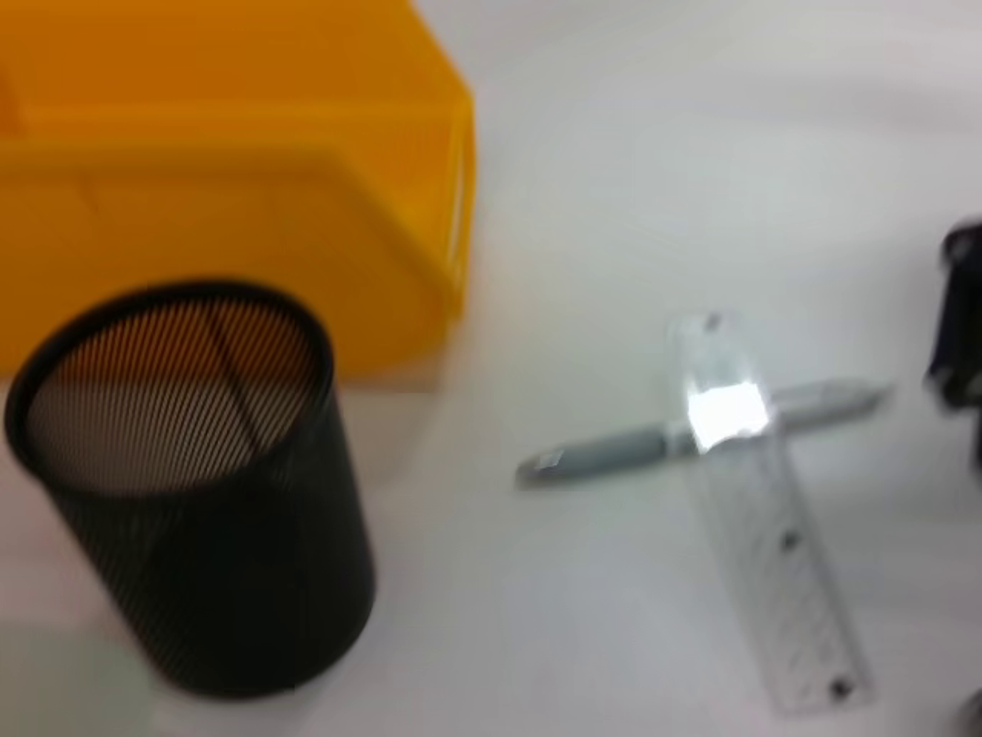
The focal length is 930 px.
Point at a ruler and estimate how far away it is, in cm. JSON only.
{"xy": [813, 667], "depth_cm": 28.3}
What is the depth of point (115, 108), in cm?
42.6
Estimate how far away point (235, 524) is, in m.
0.228
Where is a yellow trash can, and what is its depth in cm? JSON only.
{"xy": [281, 145], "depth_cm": 29.2}
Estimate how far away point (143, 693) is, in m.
0.288
